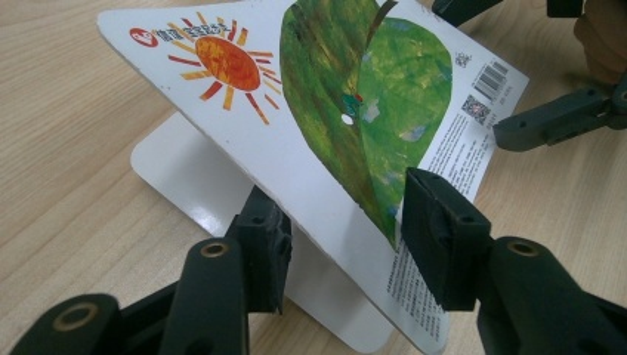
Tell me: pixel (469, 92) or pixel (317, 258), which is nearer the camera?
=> pixel (317, 258)
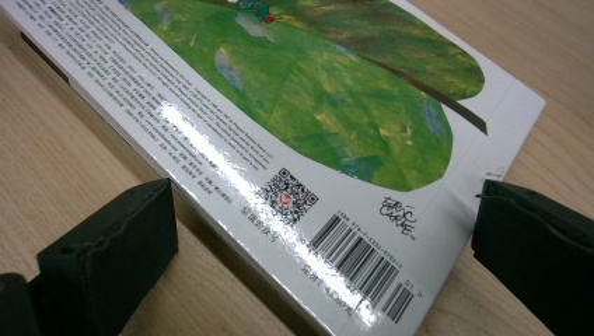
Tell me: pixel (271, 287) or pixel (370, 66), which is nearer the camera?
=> pixel (271, 287)
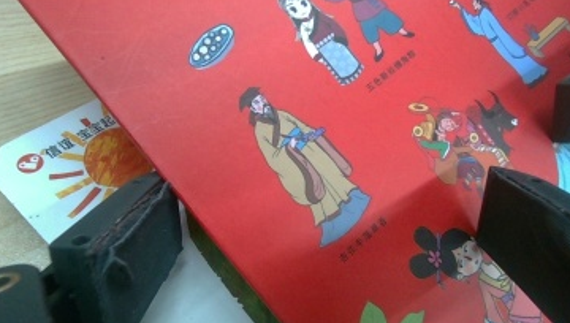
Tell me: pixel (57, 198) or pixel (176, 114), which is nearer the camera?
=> pixel (176, 114)
